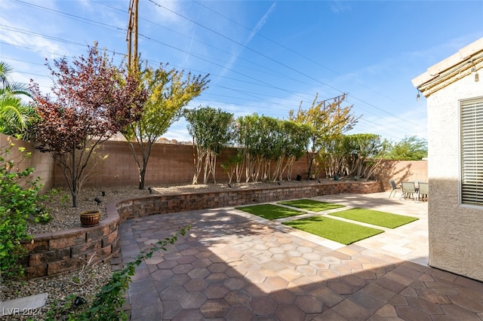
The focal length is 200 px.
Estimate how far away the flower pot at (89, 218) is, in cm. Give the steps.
Edge pixels: (79, 218), (100, 218)
Physical size ≈ 35.5 cm
Size in the image = 100 - 79 = 21 px
Depth = focal length * physical size / size in the image = 200 * 35.5 / 21 = 338.1 cm
